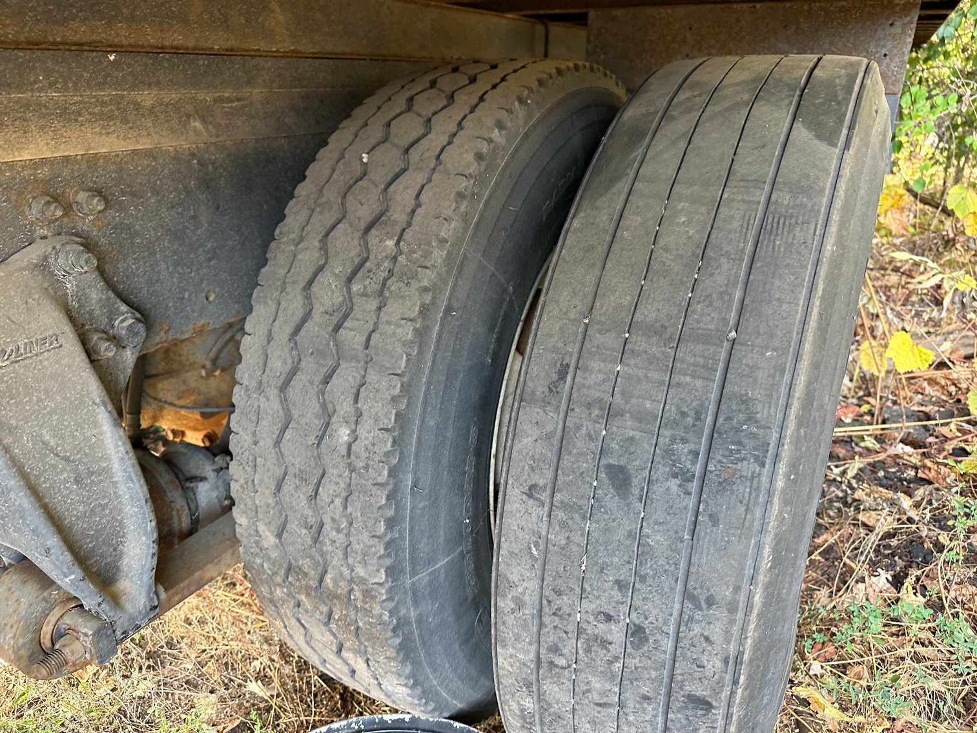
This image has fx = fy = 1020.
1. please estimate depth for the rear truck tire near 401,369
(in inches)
58.1 in
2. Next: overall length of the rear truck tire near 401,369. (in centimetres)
96.0 cm
